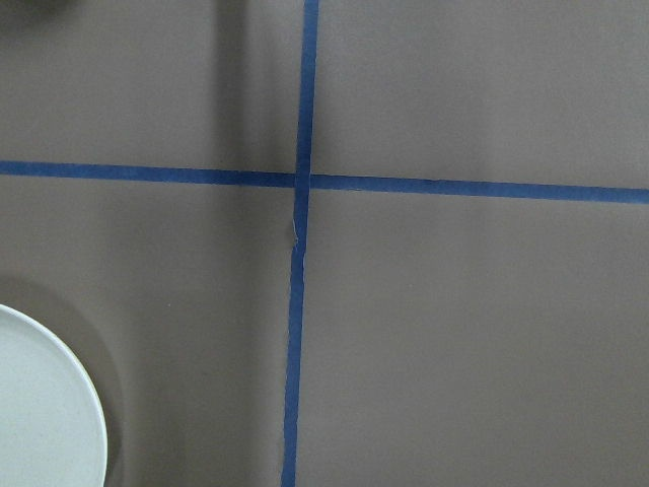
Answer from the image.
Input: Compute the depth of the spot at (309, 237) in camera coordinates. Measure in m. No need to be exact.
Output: 0.33
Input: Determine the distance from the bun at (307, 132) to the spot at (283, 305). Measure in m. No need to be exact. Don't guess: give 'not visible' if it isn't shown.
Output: not visible
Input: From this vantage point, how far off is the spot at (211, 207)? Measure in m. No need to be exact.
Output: 0.33
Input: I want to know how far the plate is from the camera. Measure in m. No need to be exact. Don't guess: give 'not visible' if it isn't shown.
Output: 0.33
